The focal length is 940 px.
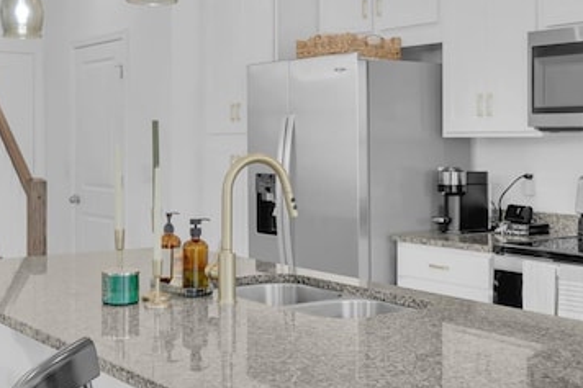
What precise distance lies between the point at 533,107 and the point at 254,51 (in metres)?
1.90

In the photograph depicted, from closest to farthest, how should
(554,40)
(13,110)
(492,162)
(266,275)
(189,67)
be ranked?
(266,275) → (554,40) → (492,162) → (189,67) → (13,110)

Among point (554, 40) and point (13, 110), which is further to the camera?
point (13, 110)

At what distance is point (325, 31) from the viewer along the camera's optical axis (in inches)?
211

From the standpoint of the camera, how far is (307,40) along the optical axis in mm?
5168

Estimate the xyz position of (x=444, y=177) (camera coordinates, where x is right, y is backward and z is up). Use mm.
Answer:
(762, -4686, 82)

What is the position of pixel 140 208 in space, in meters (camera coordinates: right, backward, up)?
(-1.02, -6.38, -0.10)

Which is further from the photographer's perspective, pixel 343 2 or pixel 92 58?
pixel 92 58

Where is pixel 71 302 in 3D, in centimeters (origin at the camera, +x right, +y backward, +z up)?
(-58, -251, -29)

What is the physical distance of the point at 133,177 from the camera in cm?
652

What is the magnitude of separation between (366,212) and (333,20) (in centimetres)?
134

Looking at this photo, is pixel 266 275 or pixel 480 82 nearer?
pixel 266 275

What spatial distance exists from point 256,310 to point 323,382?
75 centimetres

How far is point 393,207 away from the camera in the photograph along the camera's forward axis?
4583mm

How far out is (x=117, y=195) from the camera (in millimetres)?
2553

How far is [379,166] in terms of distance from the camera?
4523 mm

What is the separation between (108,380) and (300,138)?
2.50 metres

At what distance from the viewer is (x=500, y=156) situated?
188 inches

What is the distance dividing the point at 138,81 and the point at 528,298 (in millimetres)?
3476

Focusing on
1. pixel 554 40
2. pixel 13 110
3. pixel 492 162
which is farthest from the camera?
pixel 13 110

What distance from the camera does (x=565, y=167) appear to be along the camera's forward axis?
4454 mm

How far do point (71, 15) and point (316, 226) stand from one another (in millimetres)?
3457

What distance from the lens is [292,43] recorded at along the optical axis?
209 inches
